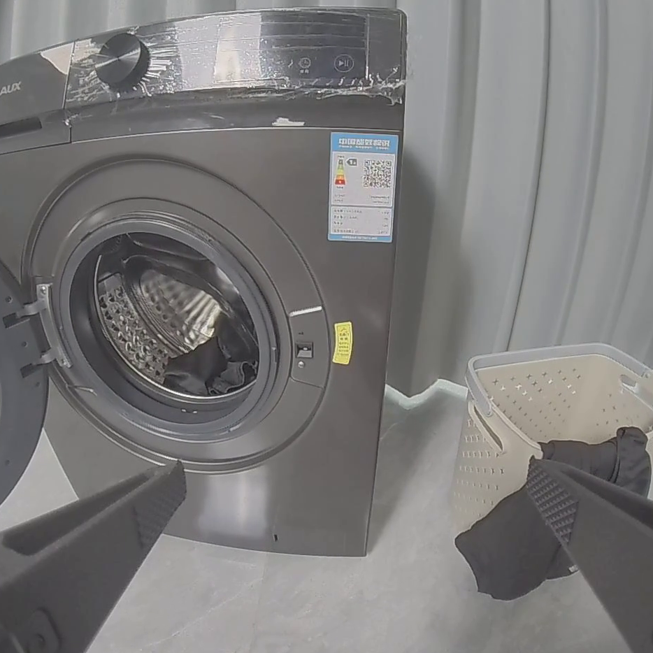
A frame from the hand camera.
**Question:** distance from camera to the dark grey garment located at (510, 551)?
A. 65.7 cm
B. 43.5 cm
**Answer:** B. 43.5 cm

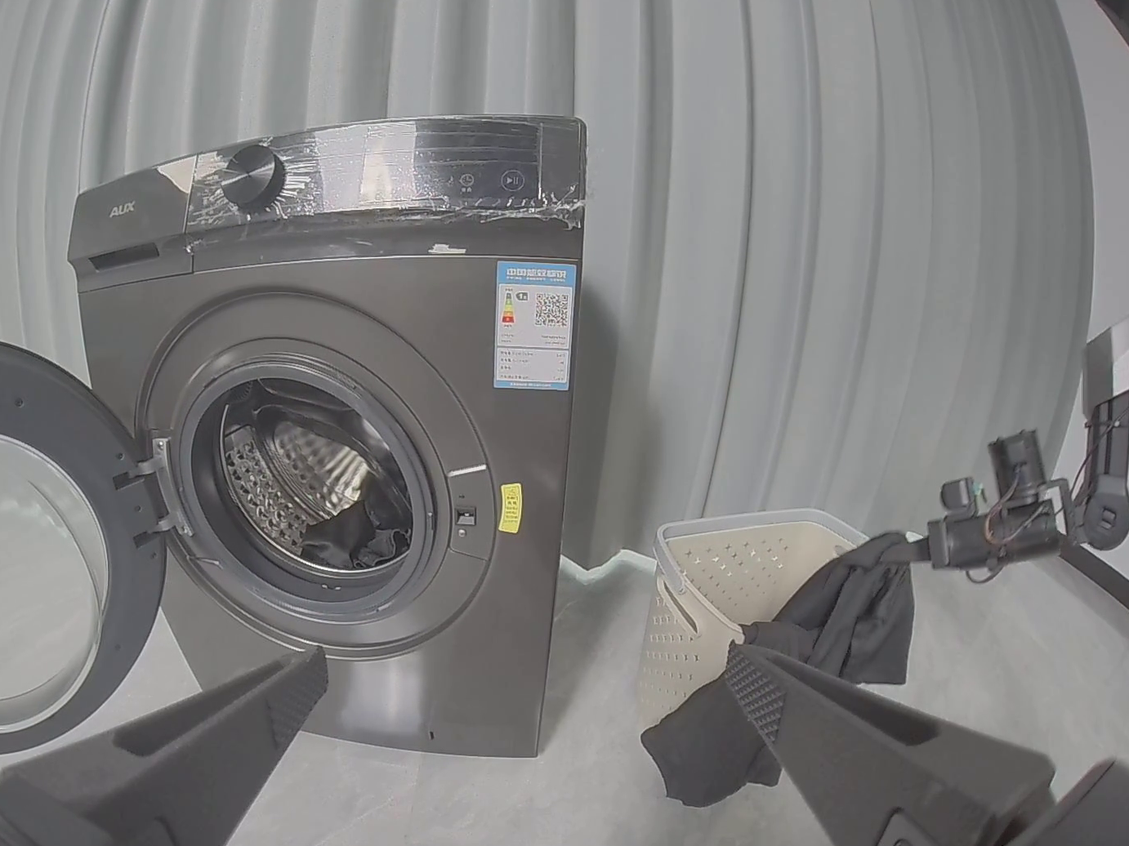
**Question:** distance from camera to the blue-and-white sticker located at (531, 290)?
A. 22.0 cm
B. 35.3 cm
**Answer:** B. 35.3 cm

